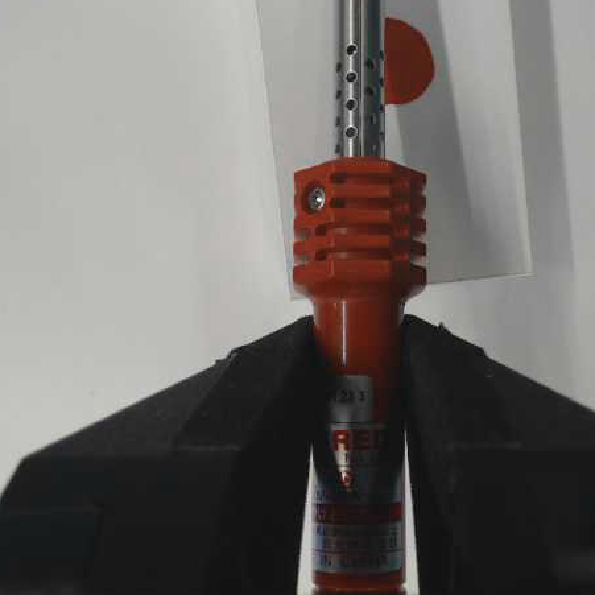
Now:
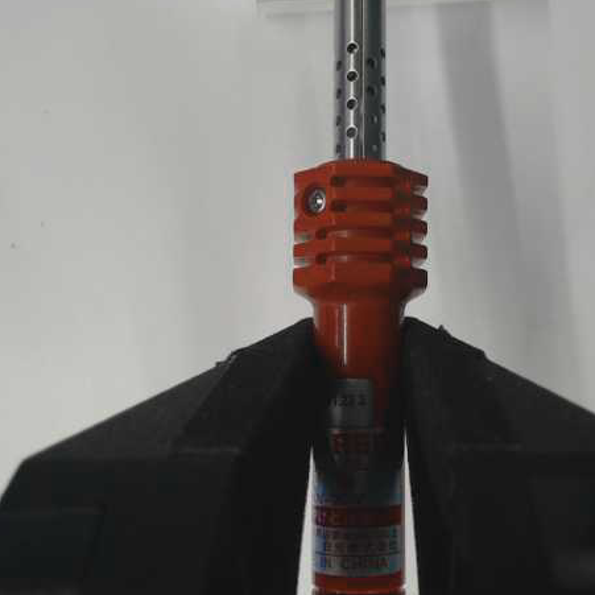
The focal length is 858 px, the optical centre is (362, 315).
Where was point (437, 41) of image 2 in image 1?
[472, 304]
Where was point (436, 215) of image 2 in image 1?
hidden
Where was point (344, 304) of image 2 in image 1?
moved
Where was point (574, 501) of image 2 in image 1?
on the gripper
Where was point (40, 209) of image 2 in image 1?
hidden
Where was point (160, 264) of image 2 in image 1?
hidden
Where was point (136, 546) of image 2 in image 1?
on the gripper
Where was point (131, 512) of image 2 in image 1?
on the gripper
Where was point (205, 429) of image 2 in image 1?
on the gripper
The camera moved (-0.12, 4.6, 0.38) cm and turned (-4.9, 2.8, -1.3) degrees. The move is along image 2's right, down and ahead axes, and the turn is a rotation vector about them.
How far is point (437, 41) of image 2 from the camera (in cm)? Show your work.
Same point in image 1: (472, 304)
Lens distortion: small
Without the rotation = (472, 304) rotated by (4.9, -2.8, 1.3) degrees = (431, 233)
Shift in y = 233 - 41 = 192 px
Pixels from centre = 233 - 315 = -82 px
Depth = (focal length × move down - pixels from centre × move ahead) / shift = (858 × 4.6 - (-82) × 0.38) / 192 = (3946.8 - (-31.16)) / 192 = 3977.96 / 192 = 20.7 cm
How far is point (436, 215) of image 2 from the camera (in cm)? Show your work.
Same point in image 1: hidden, so can't triangulate
Depth by eye ≈ 21.3 cm
